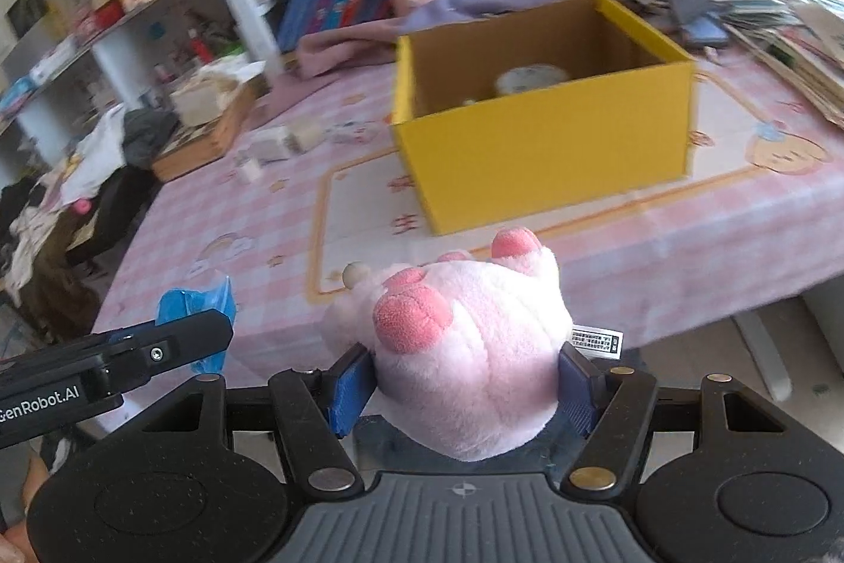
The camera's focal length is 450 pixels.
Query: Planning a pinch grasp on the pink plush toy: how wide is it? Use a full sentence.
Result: The real width of the pink plush toy is roughly 5.7 centimeters.
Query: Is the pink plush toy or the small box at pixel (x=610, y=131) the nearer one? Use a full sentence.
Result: Between the pink plush toy and the small box at pixel (x=610, y=131), the one closer to the camera is the pink plush toy.
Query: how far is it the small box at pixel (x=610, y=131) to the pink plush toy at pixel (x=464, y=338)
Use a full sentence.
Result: The vector from the small box at pixel (x=610, y=131) to the pink plush toy at pixel (x=464, y=338) has a length of 27.7 centimeters.
